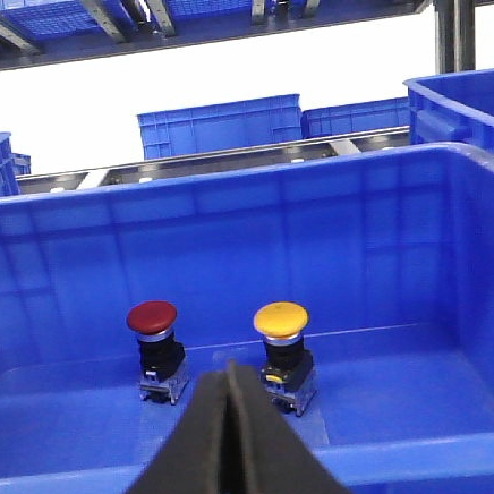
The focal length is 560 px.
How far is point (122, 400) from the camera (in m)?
0.461
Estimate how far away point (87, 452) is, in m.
0.413
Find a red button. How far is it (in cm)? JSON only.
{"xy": [154, 317], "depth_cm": 42.5}
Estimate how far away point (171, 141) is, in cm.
152.2
